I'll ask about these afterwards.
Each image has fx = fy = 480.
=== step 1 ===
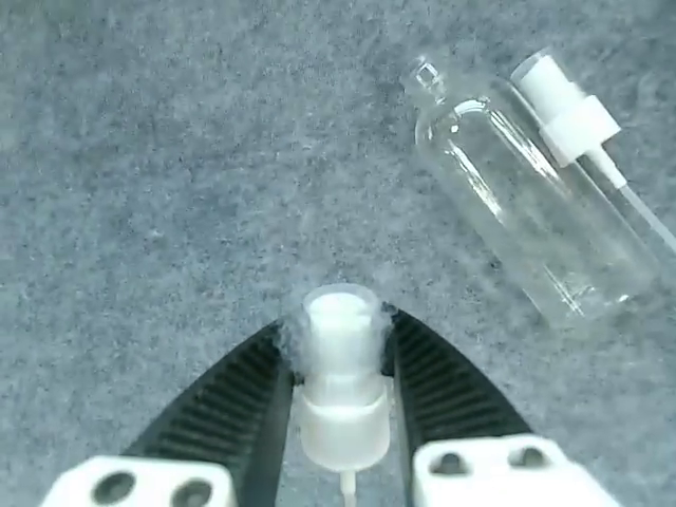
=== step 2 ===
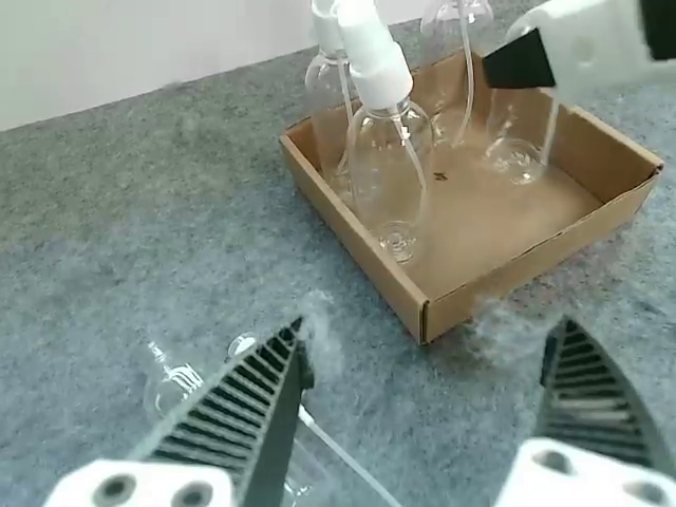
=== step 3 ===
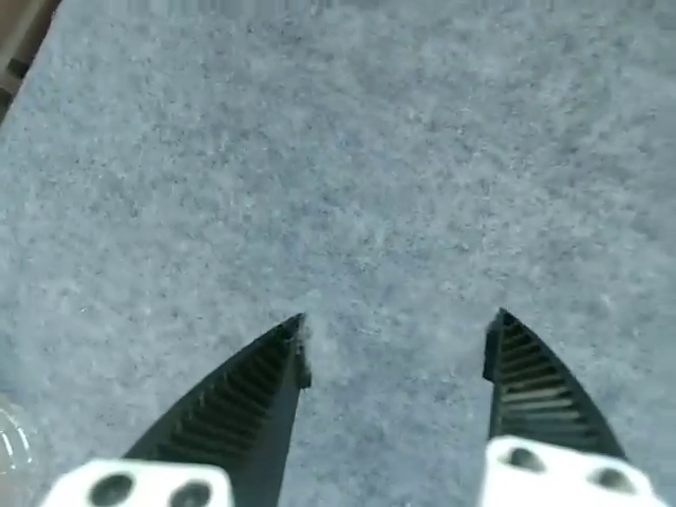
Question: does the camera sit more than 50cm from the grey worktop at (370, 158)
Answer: No.

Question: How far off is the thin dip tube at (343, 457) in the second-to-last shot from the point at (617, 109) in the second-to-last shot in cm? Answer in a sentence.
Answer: The actual distance between the point at (617, 109) in the second-to-last shot and the thin dip tube at (343, 457) in the second-to-last shot is close to 29.5cm.

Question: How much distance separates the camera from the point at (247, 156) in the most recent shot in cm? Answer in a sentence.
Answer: The image puts the point at (247, 156) in the most recent shot at a depth of 21.9cm.

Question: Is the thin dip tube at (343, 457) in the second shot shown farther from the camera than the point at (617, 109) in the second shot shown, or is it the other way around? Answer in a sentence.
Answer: Of the thin dip tube at (343, 457) in the second shot shown and the point at (617, 109) in the second shot shown, the one with the larger depth is the point at (617, 109) in the second shot shown.

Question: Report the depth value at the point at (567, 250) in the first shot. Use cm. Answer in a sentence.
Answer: The point at (567, 250) in the first shot has a depth from the camera of 19.3cm.

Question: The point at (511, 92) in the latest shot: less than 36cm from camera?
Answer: Yes.

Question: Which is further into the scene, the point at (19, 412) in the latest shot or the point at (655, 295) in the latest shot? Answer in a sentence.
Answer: Of the point at (19, 412) in the latest shot and the point at (655, 295) in the latest shot, the more distant from the viewpoint is the point at (19, 412) in the latest shot.

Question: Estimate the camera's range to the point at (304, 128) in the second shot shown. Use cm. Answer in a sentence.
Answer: In camera coordinates, the point at (304, 128) in the second shot shown has a depth of 30.3cm.

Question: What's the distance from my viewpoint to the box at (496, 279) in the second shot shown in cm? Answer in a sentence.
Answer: The box at (496, 279) in the second shot shown lies at roughly 23.2cm from the camera.

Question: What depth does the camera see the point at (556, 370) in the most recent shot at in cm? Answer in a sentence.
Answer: From the lens, the point at (556, 370) in the most recent shot is about 10.2cm away.

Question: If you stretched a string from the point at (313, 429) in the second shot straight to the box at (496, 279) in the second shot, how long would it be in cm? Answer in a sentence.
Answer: Measured in 3D, the distance from the point at (313, 429) in the second shot to the box at (496, 279) in the second shot is 11.5cm.

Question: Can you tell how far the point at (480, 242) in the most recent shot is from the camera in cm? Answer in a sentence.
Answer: From the lens, the point at (480, 242) in the most recent shot is about 19.0cm away.

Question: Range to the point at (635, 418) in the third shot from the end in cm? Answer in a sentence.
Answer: Measured from the camera, the point at (635, 418) in the third shot from the end is 19.0cm away.

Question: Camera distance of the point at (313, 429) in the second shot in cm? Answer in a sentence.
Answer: The distance between the lens and the point at (313, 429) in the second shot is 23.0cm.

